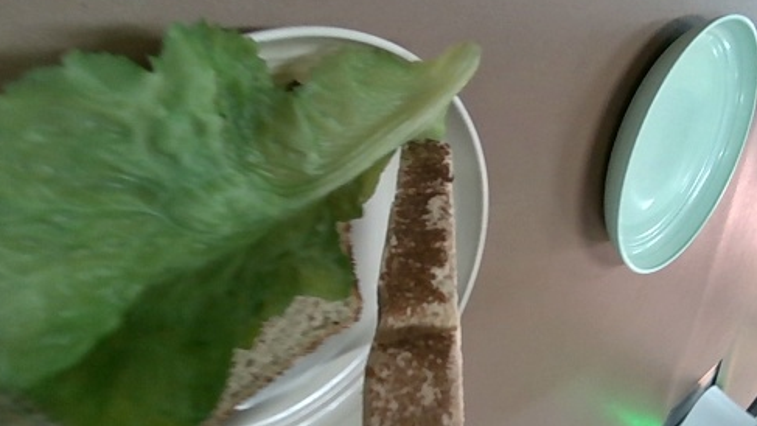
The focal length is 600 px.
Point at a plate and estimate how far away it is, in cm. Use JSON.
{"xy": [687, 120], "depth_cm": 47.4}
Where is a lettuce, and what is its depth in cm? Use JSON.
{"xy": [153, 209], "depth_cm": 15.8}
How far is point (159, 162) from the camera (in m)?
0.155
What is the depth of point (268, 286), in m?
0.205
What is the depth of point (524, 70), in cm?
31.7
